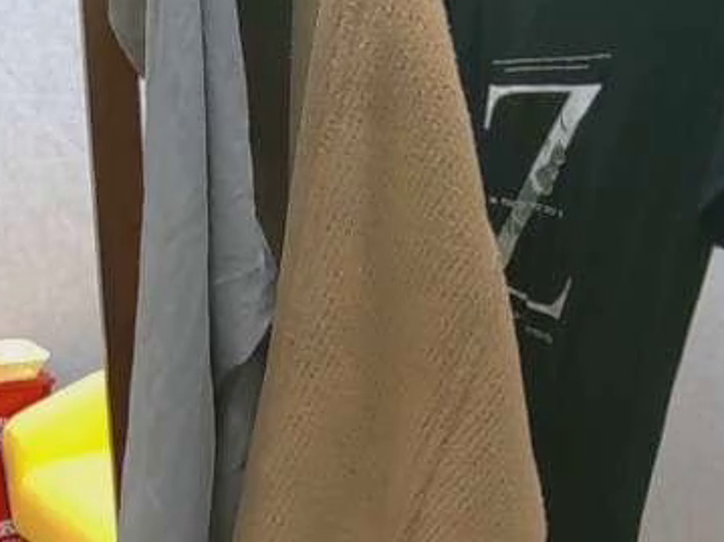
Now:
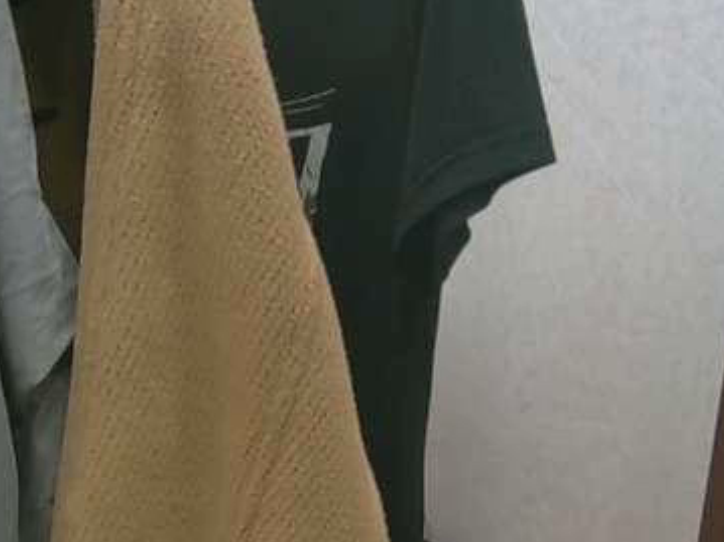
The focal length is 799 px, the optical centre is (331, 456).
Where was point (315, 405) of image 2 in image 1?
moved
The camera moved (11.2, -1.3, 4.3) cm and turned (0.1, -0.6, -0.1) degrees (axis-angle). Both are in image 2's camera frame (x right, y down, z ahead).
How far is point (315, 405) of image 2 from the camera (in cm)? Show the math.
Match in image 1: it moved, so can't triangulate
Depth by eye ~ 32.6 cm
